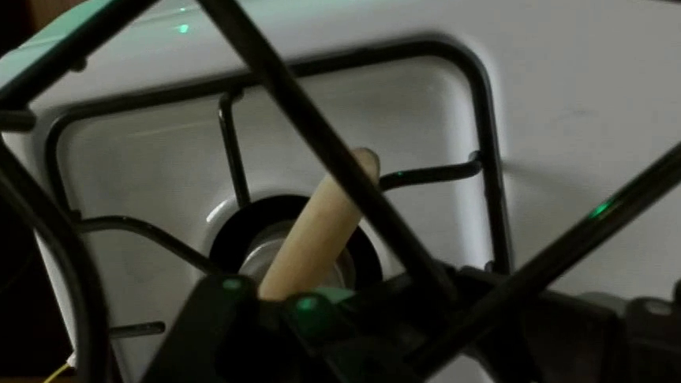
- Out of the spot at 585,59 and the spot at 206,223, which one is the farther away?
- The spot at 206,223 is deeper.
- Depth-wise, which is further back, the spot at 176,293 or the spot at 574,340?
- The spot at 176,293 is more distant.
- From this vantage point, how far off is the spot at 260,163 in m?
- Approximately 0.308m.
